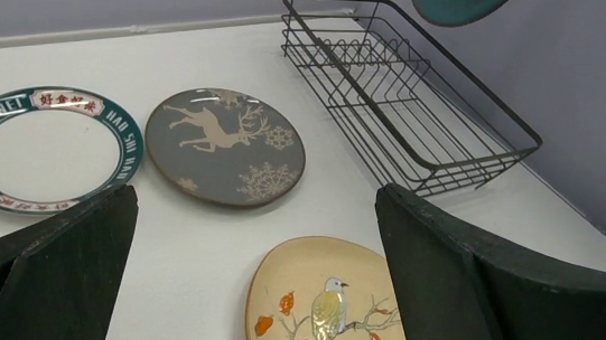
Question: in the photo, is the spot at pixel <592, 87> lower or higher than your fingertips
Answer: Higher.

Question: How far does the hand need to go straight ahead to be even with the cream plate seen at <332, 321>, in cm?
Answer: 5.9

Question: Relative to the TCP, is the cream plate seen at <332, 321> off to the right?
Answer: Yes.

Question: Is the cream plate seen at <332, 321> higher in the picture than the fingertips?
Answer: No.

